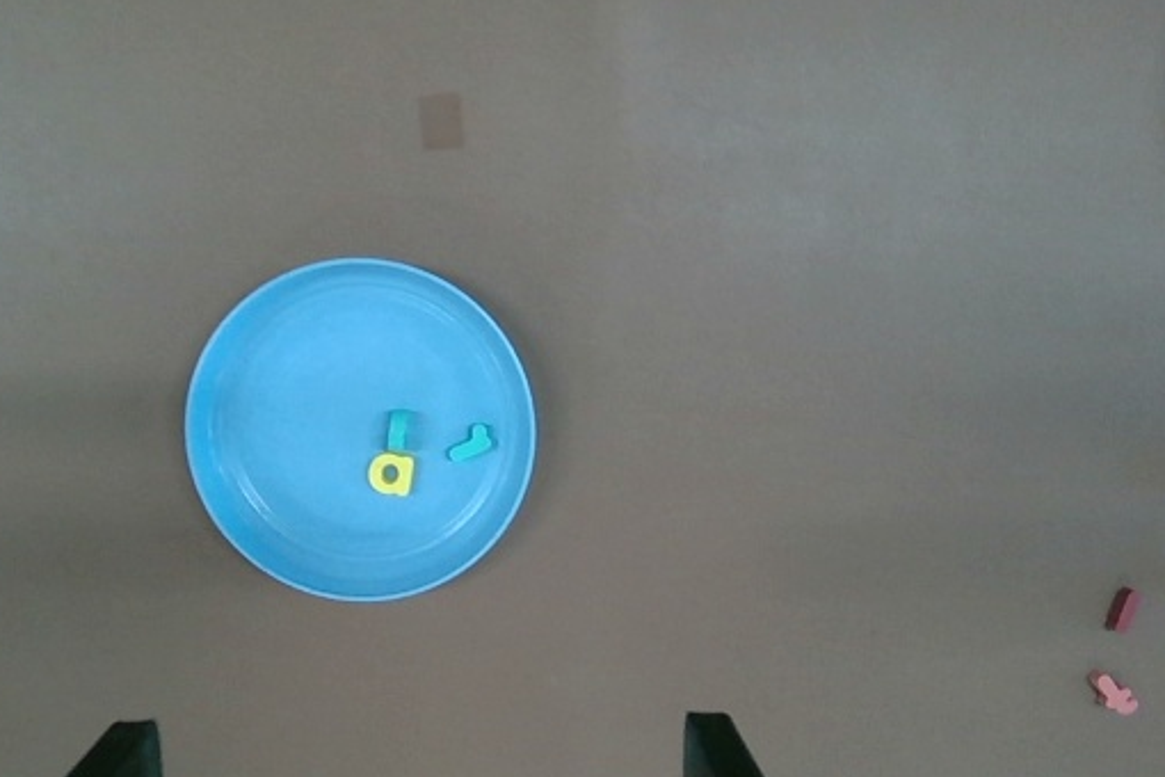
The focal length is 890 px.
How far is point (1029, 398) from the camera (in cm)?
53.3
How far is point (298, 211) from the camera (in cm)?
50.3
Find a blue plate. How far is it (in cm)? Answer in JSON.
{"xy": [336, 346], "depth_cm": 51.1}
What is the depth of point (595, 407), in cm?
52.6
